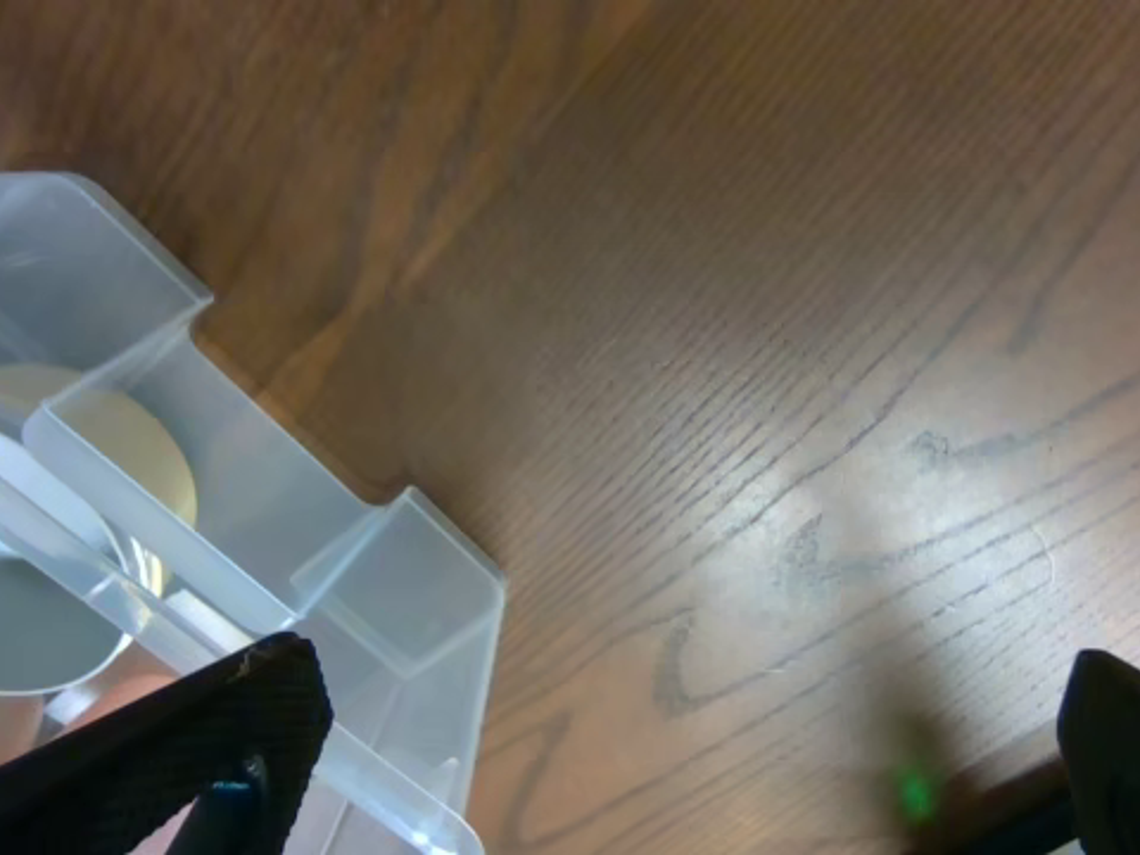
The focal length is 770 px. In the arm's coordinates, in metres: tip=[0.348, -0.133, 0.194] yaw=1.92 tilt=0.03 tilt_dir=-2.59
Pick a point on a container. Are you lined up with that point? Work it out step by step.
Container: at (127, 485)
Spot straight below the gripper: (688, 301)
Offset right in the picture: about -0.156 m
Offset up in the picture: about -0.030 m
Picture right, in the arm's axes = (cos(yaw), sin(yaw)) = (cos(1.92), sin(1.92)) = (-0.342, 0.940)
Picture up, in the arm's axes = (-sin(yaw), cos(yaw)) = (-0.940, -0.342)
Move = offset right * picture right + offset up * picture up = -0.156 * (-0.342, 0.940) + (-0.030) * (-0.940, -0.342) = (0.082, -0.136) m
New position = tip + move = (0.348, -0.133) + (0.082, -0.136) = (0.430, -0.269) m
Length of the move = sqrt(0.082^2 + (-0.136)^2) = 0.159 m
Lined up (within 0.02 m)? 0.159 >= 0.02, so no
